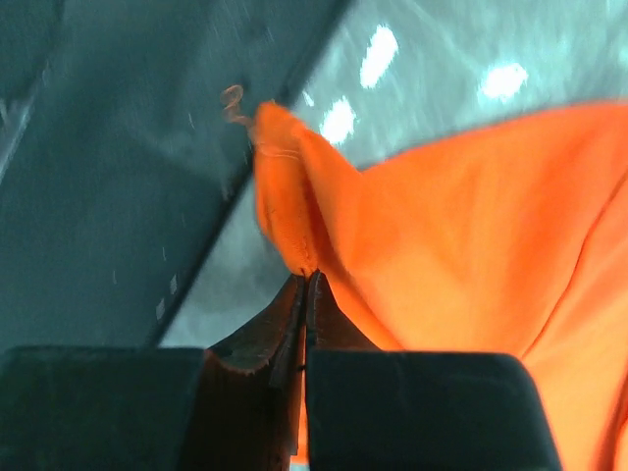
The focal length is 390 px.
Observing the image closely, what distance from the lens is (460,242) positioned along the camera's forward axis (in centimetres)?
16.4

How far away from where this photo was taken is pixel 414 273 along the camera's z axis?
15.6 centimetres

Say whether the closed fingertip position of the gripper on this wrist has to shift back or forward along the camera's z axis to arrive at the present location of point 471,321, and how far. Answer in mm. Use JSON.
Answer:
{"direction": "forward", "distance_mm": 28}

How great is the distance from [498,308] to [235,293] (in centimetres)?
12.0

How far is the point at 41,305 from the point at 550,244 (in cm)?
20.4

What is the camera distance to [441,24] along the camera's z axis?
5.35 inches

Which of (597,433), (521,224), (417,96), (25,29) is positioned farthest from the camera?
(597,433)

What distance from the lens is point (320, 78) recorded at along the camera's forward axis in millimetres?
133

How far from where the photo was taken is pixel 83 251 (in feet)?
0.43

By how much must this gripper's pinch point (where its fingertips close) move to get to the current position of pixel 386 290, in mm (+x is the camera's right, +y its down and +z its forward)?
(31, 4, 3)

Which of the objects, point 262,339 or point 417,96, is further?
point 417,96

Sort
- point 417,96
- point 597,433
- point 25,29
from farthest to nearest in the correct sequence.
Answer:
1. point 597,433
2. point 417,96
3. point 25,29

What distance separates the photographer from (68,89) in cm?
11.4

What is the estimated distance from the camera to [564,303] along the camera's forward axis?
18.2 centimetres

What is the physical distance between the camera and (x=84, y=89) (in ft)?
0.38

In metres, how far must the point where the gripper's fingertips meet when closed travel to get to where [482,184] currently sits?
0.08

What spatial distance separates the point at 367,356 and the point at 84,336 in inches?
5.63

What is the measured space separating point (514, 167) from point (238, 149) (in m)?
0.11

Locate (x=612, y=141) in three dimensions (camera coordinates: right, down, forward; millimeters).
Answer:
(122, -38, 159)

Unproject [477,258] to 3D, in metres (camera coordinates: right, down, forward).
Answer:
(0.068, 0.011, 0.169)

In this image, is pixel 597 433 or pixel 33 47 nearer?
pixel 33 47

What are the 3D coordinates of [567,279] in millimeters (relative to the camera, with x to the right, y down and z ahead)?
(114, 21, 178)

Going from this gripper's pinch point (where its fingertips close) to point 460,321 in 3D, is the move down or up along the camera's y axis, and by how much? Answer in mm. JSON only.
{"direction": "down", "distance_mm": 22}

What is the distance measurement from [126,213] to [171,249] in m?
0.02

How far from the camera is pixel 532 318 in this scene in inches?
7.08

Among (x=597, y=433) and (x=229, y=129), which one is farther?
(x=597, y=433)

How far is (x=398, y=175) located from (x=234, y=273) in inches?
2.91
